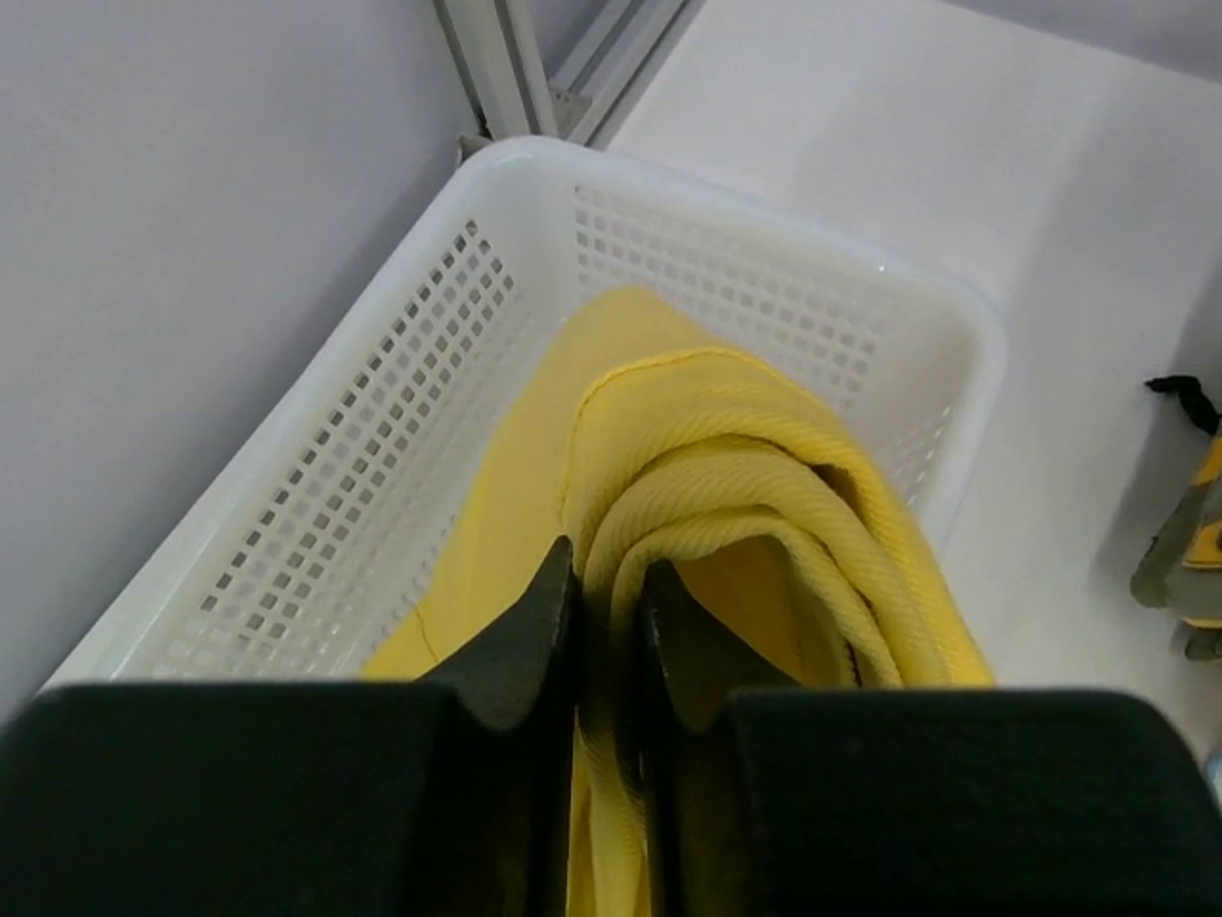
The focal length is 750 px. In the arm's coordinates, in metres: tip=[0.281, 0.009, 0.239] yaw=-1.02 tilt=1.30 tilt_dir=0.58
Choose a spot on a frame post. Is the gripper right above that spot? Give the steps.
Frame post: pixel (508, 58)
Where the gripper would land: (608, 553)
Offset right in the picture ≈ -0.060 m
Offset up in the picture ≈ 0.282 m
Picture right, in the arm's axes = (cos(yaw), sin(yaw)) = (cos(-1.02), sin(-1.02)) = (0.523, -0.852)
Picture up, in the arm's axes = (-sin(yaw), cos(yaw)) = (0.852, 0.523)
Move = offset right * picture right + offset up * picture up = -0.060 * (0.523, -0.852) + 0.282 * (0.852, 0.523) = (0.209, 0.199) m
Target = tip + move = (0.281, 0.009) + (0.209, 0.199) = (0.490, 0.208) m
Length of the move = sqrt(0.209^2 + 0.199^2) = 0.289 m
Lined up (within 0.02 m)? 0.289 >= 0.02, so no
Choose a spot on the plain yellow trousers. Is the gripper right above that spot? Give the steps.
Plain yellow trousers: pixel (726, 459)
Where the gripper would land: (608, 553)
Offset right in the picture ≈ 0.024 m
Offset up in the picture ≈ 0.006 m
Picture right, in the arm's axes = (cos(yaw), sin(yaw)) = (cos(-1.02), sin(-1.02)) = (0.523, -0.852)
Picture up, in the arm's axes = (-sin(yaw), cos(yaw)) = (0.852, 0.523)
Move = offset right * picture right + offset up * picture up = 0.024 * (0.523, -0.852) + 0.006 * (0.852, 0.523) = (0.018, -0.017) m
Target = tip + move = (0.281, 0.009) + (0.018, -0.017) = (0.299, -0.008) m
Length of the move = sqrt(0.018^2 + (-0.017)^2) = 0.025 m
Lined up (within 0.02 m)? 0.025 >= 0.02, so no
